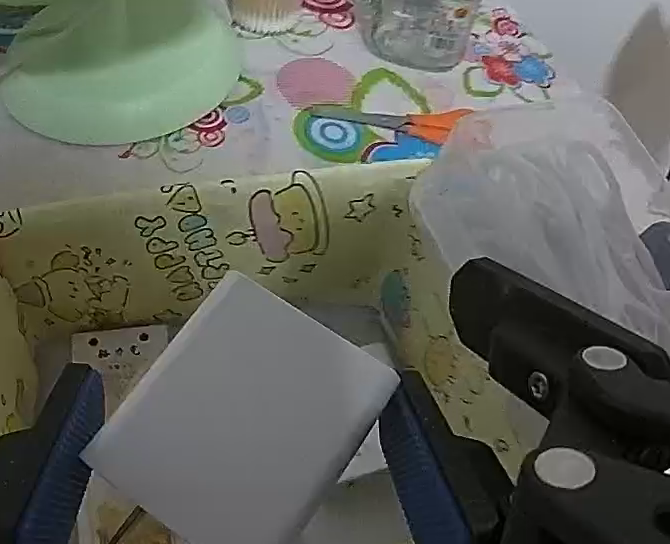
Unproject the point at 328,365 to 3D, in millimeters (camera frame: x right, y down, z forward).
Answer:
(-1, 17, 109)

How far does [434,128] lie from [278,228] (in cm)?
20.7

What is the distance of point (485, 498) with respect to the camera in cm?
7.9

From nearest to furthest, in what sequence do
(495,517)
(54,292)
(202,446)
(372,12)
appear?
(495,517)
(202,446)
(54,292)
(372,12)

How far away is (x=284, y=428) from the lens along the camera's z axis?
0.339ft

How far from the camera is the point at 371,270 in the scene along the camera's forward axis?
29.4cm

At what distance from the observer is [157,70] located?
0.379 metres

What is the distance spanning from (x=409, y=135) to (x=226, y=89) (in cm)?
12.9

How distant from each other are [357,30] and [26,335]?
0.355 meters

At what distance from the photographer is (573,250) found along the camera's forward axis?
0.132m

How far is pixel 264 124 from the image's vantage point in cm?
39.4

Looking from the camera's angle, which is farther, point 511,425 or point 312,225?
point 312,225

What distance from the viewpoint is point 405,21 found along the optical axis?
1.368ft

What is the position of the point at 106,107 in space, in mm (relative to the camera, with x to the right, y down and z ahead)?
(-144, -104, 362)

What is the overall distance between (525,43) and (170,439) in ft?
1.663

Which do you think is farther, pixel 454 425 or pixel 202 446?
pixel 454 425

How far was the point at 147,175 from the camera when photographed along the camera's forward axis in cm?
35.5

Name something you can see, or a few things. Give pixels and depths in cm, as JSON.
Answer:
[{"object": "yellow cartoon box", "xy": [171, 241], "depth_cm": 23.6}, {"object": "flat white box", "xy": [246, 431], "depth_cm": 10.2}, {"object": "table", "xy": [71, 171], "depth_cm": 34.8}]
